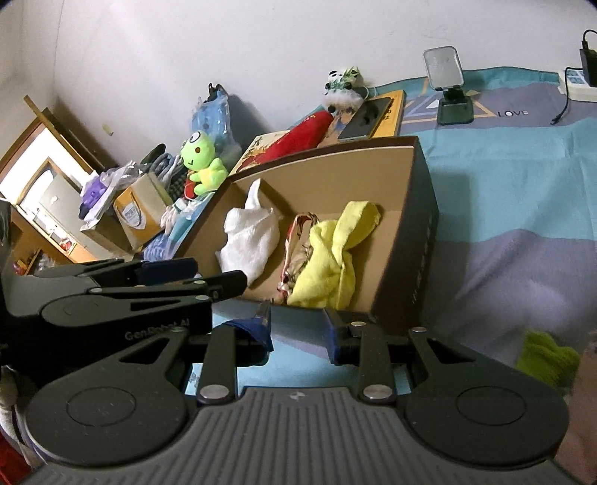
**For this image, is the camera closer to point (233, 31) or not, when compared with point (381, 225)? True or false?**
false

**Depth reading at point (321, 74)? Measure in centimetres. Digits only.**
62.8

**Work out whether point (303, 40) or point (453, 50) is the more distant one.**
point (303, 40)

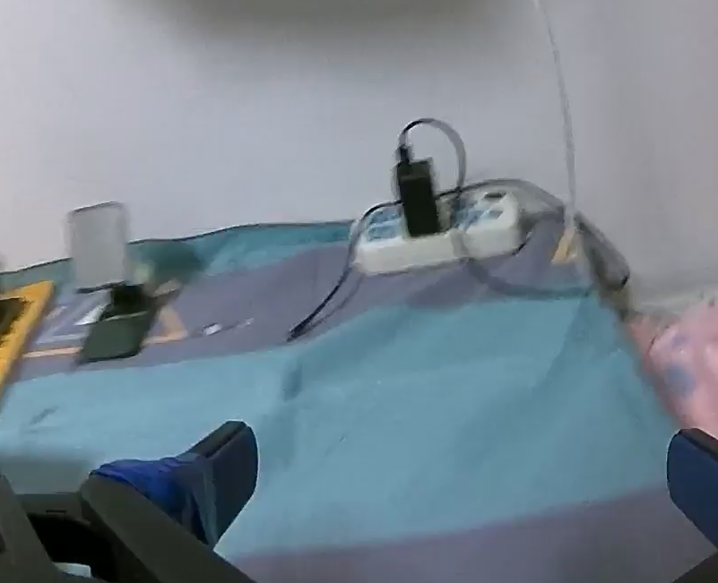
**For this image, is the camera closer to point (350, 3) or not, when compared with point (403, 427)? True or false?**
false

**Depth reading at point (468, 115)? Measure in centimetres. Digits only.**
65.8

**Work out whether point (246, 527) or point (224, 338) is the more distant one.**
point (224, 338)

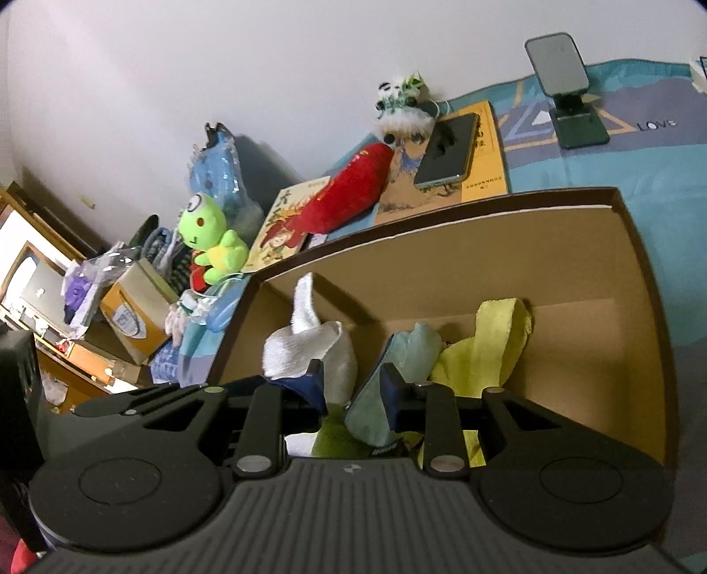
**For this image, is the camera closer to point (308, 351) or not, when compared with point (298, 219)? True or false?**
true

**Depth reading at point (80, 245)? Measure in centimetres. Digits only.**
157.8

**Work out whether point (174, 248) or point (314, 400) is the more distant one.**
point (174, 248)

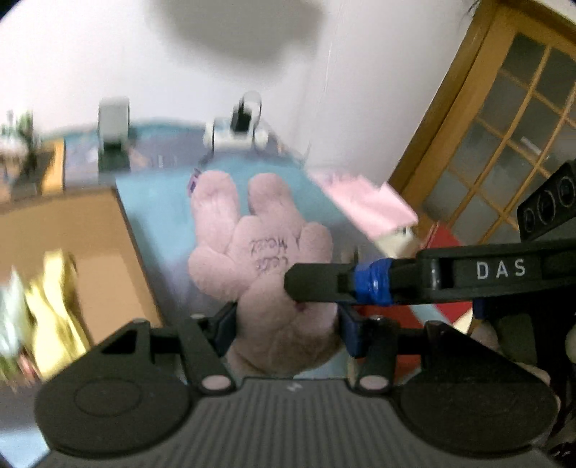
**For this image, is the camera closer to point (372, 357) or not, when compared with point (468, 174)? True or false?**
true

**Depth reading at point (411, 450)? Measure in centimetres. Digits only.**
3.6

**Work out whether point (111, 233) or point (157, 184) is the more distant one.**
point (157, 184)

